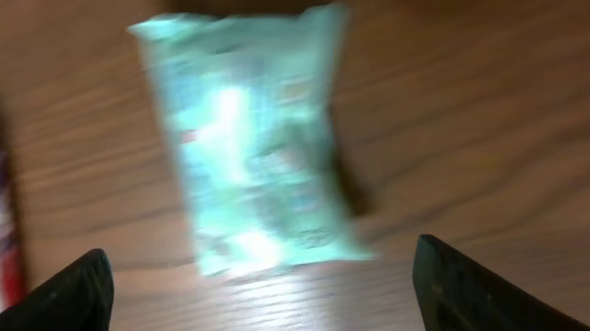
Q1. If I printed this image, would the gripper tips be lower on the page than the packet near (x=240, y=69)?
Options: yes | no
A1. yes

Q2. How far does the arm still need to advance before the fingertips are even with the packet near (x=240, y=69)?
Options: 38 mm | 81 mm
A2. 81 mm

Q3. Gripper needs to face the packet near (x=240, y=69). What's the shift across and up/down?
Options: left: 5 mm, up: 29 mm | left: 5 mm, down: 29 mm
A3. left: 5 mm, up: 29 mm

